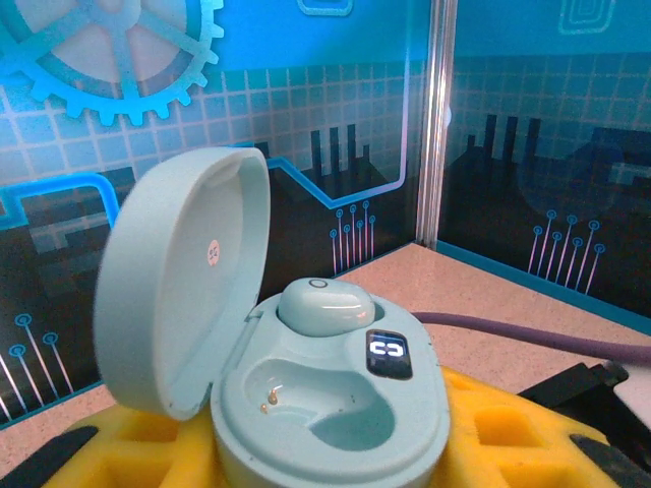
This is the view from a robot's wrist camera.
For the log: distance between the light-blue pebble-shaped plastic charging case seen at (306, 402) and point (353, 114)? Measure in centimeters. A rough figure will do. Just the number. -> 73
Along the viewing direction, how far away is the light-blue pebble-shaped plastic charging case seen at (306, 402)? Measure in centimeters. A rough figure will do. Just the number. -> 7
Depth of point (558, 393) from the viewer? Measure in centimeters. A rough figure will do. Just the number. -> 15
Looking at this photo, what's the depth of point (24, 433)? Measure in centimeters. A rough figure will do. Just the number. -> 50
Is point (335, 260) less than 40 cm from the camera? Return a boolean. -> false
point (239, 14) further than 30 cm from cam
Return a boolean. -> true
